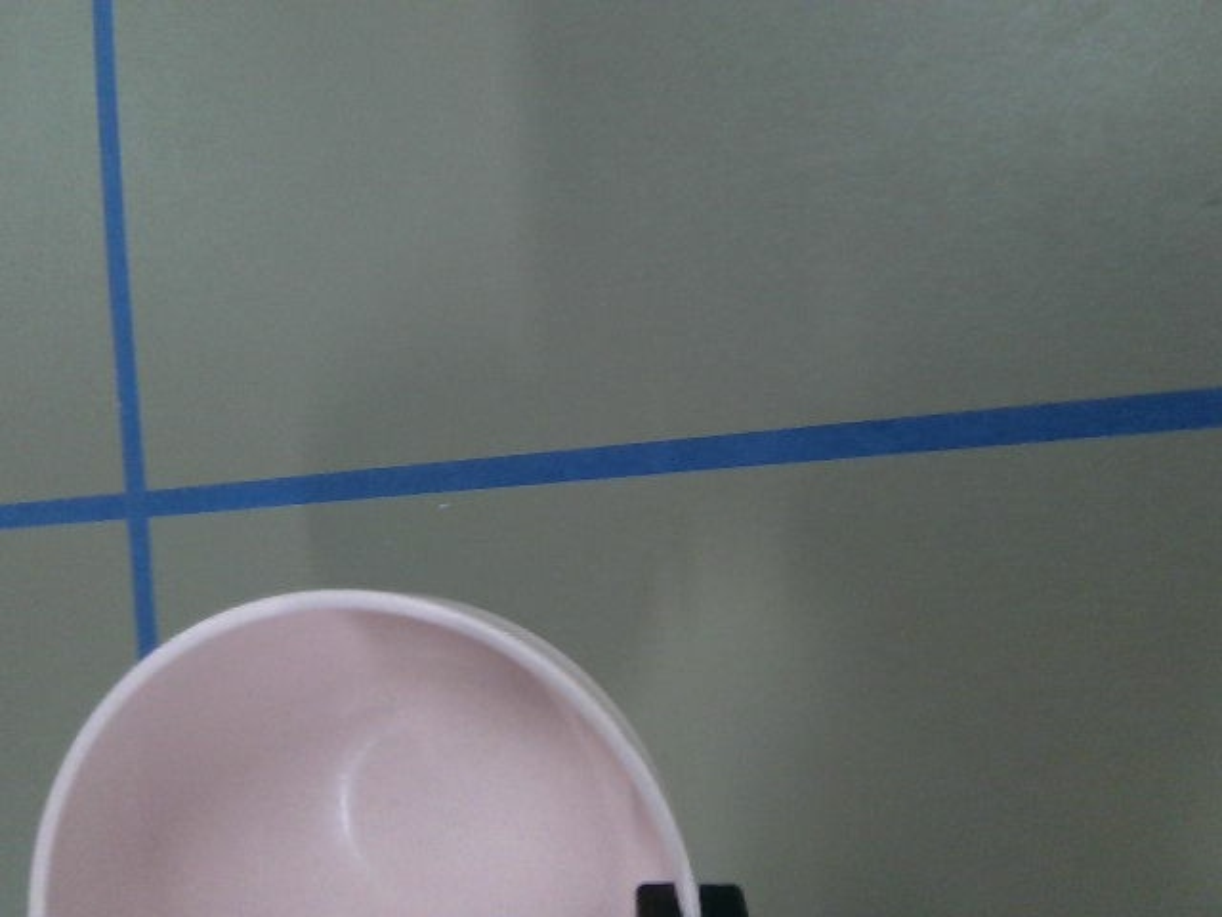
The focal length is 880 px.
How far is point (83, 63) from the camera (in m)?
0.34
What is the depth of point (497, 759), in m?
0.20
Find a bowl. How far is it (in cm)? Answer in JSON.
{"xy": [365, 784], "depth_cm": 20.3}
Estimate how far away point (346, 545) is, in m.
0.30
